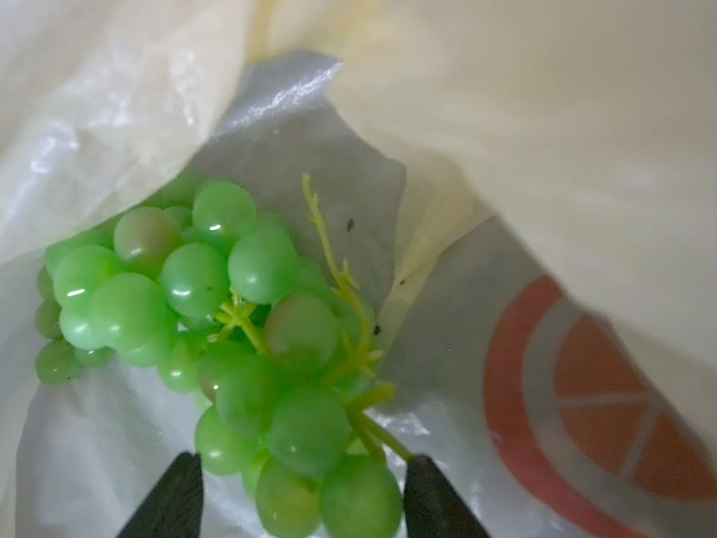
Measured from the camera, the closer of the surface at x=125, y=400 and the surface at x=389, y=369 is the surface at x=389, y=369.
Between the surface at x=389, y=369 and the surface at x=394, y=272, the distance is 3 cm.
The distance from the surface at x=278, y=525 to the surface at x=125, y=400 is 11 cm.
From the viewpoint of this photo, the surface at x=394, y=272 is 14 cm away.
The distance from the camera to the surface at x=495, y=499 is 13 cm.
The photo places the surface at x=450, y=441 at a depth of 13 cm.
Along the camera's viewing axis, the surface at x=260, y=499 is 10 cm out.
